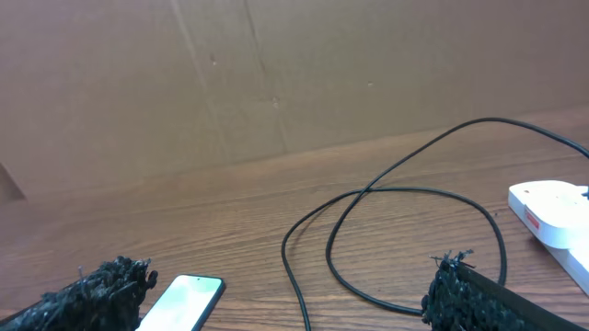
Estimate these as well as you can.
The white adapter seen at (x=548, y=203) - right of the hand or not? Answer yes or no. yes
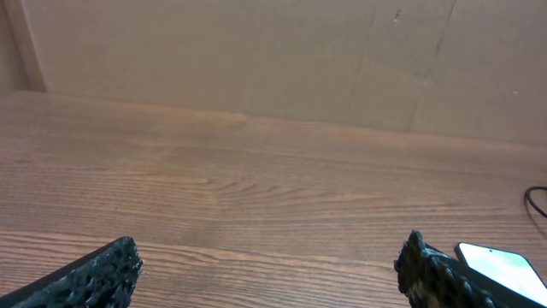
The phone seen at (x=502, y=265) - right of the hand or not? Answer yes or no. yes
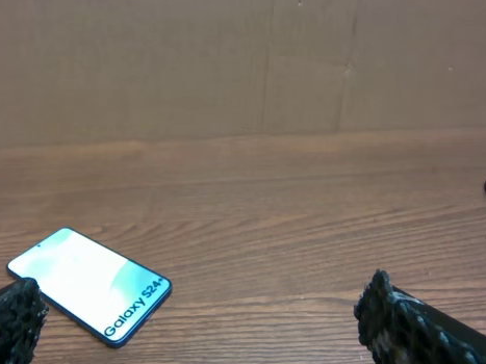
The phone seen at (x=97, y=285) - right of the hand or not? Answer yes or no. no
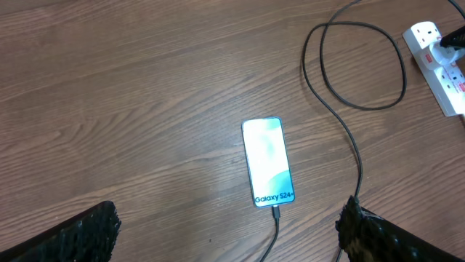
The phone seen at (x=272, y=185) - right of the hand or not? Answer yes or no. yes
